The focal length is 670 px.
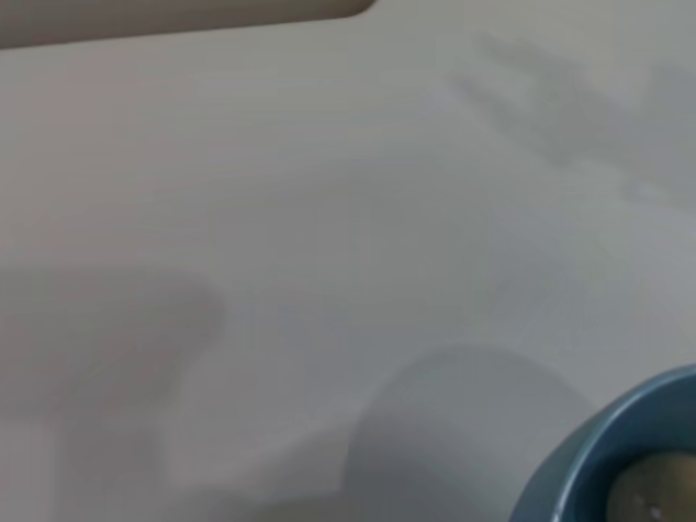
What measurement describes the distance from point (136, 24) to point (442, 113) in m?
0.164

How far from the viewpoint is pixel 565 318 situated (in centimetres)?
30.2

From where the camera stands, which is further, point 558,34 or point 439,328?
point 558,34

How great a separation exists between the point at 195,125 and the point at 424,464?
0.177 metres

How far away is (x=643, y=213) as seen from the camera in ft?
1.103

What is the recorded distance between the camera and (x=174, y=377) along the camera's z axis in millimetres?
247

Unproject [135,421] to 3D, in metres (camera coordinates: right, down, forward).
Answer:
(-0.075, 0.057, 0.236)

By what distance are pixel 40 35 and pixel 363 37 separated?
16.2 cm

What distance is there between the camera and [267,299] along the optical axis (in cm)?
27.3

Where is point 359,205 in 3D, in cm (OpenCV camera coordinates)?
(0.5, -2.6, 30.8)

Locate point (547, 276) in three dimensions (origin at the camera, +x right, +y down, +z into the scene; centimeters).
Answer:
(9.2, 0.7, 31.0)

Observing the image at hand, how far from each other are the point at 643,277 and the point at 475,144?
103mm

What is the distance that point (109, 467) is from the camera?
0.742ft

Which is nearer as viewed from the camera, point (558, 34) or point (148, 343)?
point (148, 343)

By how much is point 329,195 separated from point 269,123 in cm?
4.7

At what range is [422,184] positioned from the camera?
12.69 inches

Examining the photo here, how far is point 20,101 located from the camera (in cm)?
28.7

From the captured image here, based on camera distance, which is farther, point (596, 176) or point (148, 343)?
point (596, 176)

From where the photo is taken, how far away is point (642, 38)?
40.8cm

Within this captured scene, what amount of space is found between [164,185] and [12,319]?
8.1cm

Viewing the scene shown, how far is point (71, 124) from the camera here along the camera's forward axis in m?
0.288
